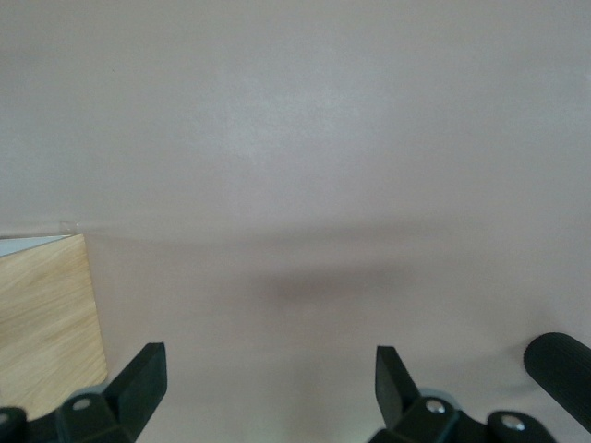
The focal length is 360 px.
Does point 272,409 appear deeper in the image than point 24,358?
Yes

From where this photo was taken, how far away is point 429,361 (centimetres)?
60.8 centimeters

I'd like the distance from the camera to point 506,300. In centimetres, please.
58.7 centimeters

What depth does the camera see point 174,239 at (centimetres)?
58.1 centimeters

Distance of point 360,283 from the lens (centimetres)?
58.7 centimeters

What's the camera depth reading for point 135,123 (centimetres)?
55.2 centimeters

